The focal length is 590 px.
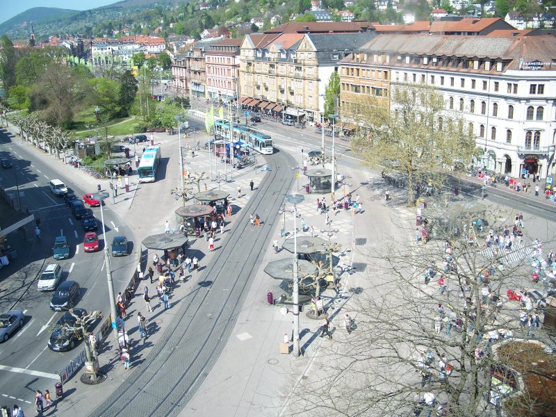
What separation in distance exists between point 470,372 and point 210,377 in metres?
15.0

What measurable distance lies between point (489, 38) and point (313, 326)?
158 ft

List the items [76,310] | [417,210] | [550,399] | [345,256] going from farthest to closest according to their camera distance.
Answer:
[417,210] > [345,256] > [76,310] > [550,399]

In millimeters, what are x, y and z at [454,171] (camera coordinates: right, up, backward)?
(17069, 3602, -56875)

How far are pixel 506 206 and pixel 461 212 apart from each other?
29.3 meters

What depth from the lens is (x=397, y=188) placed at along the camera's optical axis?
6394cm

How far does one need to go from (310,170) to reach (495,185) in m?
19.8

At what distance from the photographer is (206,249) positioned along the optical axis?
48062mm

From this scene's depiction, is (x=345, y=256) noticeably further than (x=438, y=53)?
No

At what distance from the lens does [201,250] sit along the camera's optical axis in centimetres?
4794

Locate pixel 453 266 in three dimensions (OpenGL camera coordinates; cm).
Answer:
(683, -226, -2284)

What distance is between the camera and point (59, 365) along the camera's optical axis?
1256 inches

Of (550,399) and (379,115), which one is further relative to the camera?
(379,115)

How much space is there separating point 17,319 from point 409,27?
46742 millimetres

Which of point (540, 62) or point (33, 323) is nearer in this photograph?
point (33, 323)

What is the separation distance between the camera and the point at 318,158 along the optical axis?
7375 cm

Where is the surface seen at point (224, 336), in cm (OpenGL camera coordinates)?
(-310, -735, -3381)

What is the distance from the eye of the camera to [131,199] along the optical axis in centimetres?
6456

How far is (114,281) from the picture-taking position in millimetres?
42531

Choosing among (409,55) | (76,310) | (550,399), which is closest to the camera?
(550,399)

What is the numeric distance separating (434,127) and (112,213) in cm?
3309

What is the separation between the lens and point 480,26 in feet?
258

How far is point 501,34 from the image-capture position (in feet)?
246
